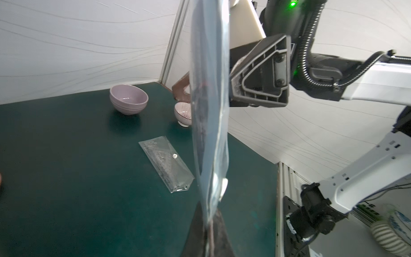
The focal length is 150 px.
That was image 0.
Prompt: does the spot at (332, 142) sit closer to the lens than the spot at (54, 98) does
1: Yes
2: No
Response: 2

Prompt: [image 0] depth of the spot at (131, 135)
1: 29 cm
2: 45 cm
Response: 2

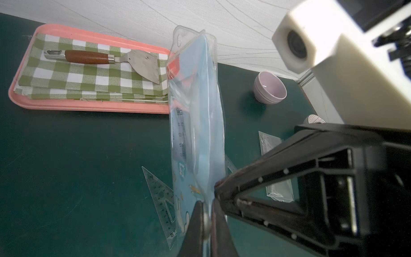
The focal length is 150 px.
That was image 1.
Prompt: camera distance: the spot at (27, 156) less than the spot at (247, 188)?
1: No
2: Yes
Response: 1

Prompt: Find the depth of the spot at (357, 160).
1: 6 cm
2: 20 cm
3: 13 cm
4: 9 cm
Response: 1

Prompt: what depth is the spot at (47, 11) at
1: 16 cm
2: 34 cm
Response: 2

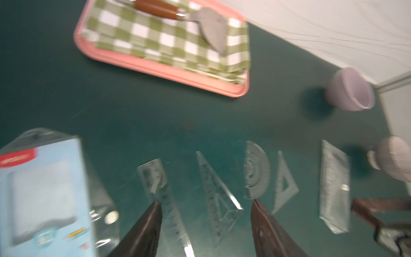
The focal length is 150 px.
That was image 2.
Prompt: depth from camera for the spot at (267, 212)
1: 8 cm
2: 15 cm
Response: 1

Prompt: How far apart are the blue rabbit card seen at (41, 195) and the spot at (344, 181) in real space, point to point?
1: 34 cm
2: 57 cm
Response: 2

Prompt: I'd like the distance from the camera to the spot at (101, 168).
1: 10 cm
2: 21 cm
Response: 2

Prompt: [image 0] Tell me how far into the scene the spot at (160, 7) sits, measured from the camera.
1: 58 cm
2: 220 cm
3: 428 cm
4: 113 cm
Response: 1

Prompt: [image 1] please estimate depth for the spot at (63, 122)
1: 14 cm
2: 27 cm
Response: 2

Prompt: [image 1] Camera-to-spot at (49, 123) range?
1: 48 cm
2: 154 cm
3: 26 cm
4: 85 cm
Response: 3

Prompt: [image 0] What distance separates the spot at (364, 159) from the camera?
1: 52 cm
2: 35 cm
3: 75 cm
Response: 2

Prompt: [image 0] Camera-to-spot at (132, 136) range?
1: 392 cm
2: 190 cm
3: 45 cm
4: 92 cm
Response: 3

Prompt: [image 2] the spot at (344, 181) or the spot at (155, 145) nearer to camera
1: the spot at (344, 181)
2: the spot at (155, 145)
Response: 2

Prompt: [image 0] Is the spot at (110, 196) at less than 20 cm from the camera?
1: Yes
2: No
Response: 2

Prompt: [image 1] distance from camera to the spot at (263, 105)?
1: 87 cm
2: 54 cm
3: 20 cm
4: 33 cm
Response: 2

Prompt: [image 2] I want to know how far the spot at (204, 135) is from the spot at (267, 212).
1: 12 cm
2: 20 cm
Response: 2

